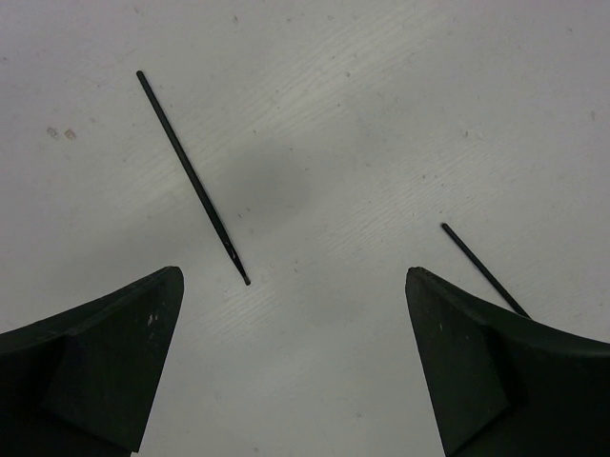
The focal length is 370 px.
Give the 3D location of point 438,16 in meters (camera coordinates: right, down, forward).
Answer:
(0.090, -0.148, 0.252)

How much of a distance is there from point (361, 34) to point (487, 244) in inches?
7.20

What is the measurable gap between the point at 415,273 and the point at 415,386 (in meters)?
0.217

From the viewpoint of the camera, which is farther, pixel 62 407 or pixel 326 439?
pixel 326 439

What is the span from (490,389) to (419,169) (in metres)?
0.214

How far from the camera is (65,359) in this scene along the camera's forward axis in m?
0.078

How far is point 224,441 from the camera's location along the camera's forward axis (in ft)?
1.017

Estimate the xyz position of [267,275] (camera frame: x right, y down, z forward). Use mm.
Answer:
(-30, 32, 281)

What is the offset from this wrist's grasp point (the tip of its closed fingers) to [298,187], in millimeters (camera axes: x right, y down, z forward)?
(0, -50, 119)

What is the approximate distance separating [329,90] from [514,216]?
173 mm

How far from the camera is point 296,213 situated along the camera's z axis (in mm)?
273

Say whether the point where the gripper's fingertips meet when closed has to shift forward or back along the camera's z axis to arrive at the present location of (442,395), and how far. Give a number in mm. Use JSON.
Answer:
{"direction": "back", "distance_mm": 38}

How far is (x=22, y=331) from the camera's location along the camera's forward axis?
0.084 m

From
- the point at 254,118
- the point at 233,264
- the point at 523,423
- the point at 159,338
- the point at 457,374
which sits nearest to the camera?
the point at 523,423

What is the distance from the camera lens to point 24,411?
6.8cm

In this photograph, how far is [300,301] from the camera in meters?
0.288

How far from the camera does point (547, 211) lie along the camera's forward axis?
11.50 inches

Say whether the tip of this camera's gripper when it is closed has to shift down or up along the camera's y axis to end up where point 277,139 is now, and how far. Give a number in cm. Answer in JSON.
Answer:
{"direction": "up", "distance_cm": 8.2}

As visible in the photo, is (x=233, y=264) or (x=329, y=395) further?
(x=329, y=395)

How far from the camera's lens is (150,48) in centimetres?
23.8

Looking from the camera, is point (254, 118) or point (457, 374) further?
point (254, 118)

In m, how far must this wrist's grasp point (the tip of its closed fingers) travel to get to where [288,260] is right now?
0.131

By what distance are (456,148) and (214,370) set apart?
0.828 feet

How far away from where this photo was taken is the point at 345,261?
0.285 meters

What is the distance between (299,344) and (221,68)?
8.29 inches

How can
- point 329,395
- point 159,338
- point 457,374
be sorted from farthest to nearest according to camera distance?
point 329,395
point 159,338
point 457,374

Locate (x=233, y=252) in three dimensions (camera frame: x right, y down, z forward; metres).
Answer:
(-0.055, 0.014, 0.273)
